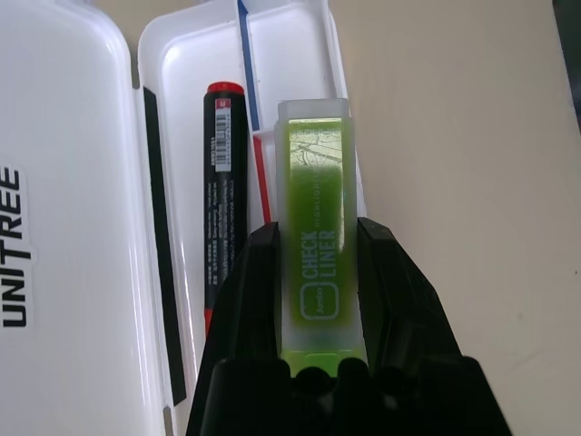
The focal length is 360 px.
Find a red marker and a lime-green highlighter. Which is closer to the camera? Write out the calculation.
Red marker: at (222, 192), depth ≈ 14.4 cm
Lime-green highlighter: at (318, 208), depth ≈ 10.9 cm
Comparison: 10.9 < 14.4
Answer: lime-green highlighter
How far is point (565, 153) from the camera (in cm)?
13.3
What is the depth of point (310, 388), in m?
0.065
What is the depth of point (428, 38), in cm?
14.9
